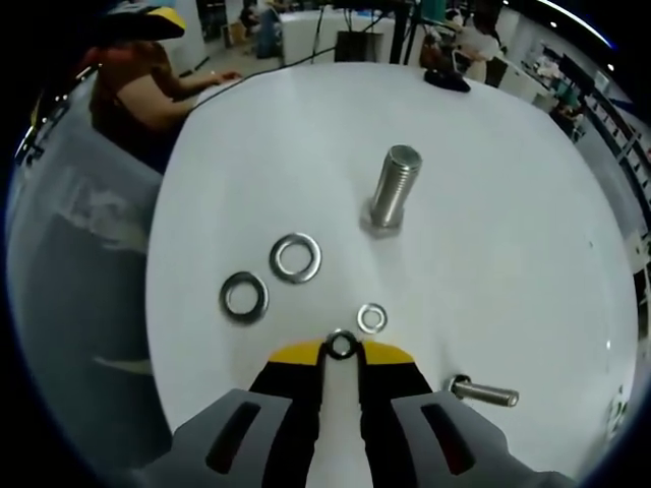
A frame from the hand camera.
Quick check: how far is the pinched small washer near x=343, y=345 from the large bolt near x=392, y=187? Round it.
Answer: 0.10 meters
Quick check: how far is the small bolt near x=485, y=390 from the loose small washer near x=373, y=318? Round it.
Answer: 0.09 meters
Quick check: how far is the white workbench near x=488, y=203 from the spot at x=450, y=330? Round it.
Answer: 0.13 meters
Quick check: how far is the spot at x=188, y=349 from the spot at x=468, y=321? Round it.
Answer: 0.20 meters
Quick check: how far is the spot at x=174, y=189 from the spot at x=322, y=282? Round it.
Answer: 0.18 meters
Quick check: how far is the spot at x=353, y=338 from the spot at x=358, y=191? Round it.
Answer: 0.11 meters
